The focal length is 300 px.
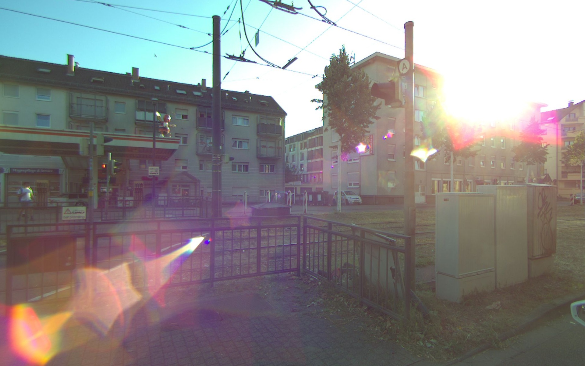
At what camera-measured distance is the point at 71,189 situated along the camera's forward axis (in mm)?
30879

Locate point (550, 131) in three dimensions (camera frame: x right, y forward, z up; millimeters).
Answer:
(54105, 63544, 10982)

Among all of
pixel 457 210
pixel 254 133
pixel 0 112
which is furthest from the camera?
pixel 254 133

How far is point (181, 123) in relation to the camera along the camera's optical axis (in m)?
35.8

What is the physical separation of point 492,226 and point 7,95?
40.0m

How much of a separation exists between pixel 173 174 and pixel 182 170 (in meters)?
1.04

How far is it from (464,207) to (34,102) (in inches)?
1530

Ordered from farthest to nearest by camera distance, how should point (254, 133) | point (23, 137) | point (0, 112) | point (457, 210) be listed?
point (254, 133) → point (0, 112) → point (23, 137) → point (457, 210)

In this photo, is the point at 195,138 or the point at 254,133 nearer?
the point at 195,138

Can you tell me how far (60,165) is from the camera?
30.6m

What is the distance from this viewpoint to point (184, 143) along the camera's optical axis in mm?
35974

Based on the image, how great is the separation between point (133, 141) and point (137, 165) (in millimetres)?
13923

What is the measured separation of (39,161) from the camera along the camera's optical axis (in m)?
29.8

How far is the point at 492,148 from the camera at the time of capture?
41.5 metres

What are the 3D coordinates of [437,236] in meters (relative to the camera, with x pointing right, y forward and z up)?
(1.87, 3.92, -0.64)

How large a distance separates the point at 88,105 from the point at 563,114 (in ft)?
286

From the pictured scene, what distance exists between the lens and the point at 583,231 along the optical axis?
9.90 metres

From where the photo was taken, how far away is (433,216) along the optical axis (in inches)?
156

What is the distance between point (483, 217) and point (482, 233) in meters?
0.20

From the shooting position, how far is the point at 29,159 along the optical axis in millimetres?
29453

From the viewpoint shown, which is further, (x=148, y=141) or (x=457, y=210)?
(x=148, y=141)

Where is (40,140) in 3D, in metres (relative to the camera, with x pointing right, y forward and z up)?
(-17.64, 20.77, 2.97)

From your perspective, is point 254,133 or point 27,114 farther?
point 254,133
